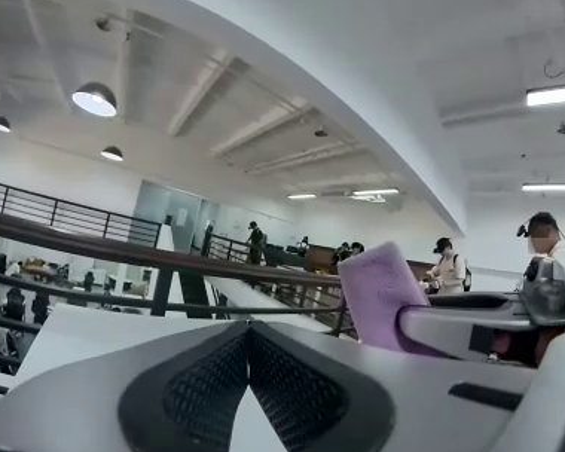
Q1. What's the distance to pixel x=310, y=376 from the camera position?
A1. Close to 0.08 meters.

Q2. From where this photo was taken, how far away is pixel x=354, y=314?
A2. Roughly 0.20 meters from the viewpoint.

Q3. What's the straight distance from pixel x=232, y=192 over to pixel x=118, y=91?
A3. Roughly 4.07 meters.

Q4. How do pixel x=119, y=78 and pixel x=113, y=52 compare, which is closer to the camera?
A4. Pixel x=113, y=52 is in front.

Q5. Estimate, in the real 3D scene, the distance from pixel x=119, y=78 to pixel x=310, y=376.
A5. 5.10 meters or so.

Q6. If I'm looking through this camera, how far away is pixel x=232, y=192?
A6. 6.58 meters or so.

Q7. In this picture, how far from the camera is pixel x=118, y=91?
A7. 3.47 meters, roughly.

Q8. Is pixel x=449, y=162 less than 2 meters away from where the picture was taken? True or false?
A8. false

